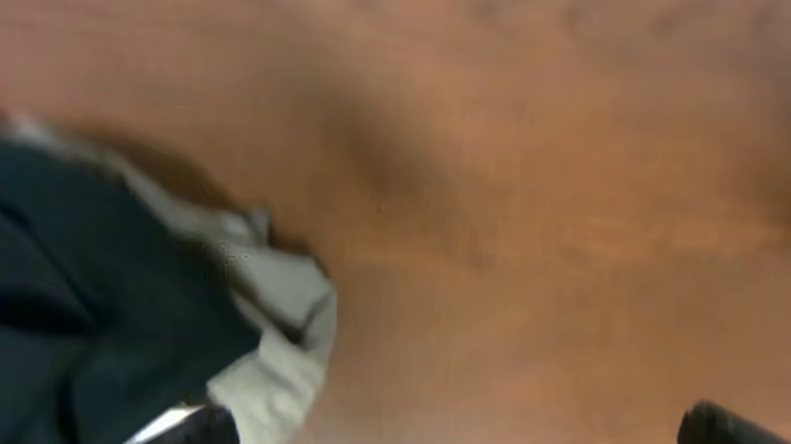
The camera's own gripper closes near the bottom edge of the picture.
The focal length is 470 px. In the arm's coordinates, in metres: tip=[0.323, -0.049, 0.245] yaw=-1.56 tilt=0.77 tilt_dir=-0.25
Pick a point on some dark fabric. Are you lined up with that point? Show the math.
Dark fabric: at (119, 327)
Going straight down, the gripper lands at: (371, 405)
Error right in the picture ≈ -0.124 m
Error up in the picture ≈ 0.035 m
Picture right, in the arm's axes = (cos(yaw), sin(yaw)) = (cos(-1.56), sin(-1.56)) = (0.011, -1.000)
Picture up, in the arm's axes = (-sin(yaw), cos(yaw)) = (1.000, 0.011)
Move = error right × picture right + error up × picture up = -0.124 × (0.011, -1.000) + 0.035 × (1.000, 0.011) = (0.034, 0.124) m
Goal = tip + move = (0.323, -0.049) + (0.034, 0.124) = (0.357, 0.075) m
Distance to move = √(0.034² + 0.124²) = 0.129 m
Lined up (within 0.02 m)? 0.129 ≥ 0.02, so no
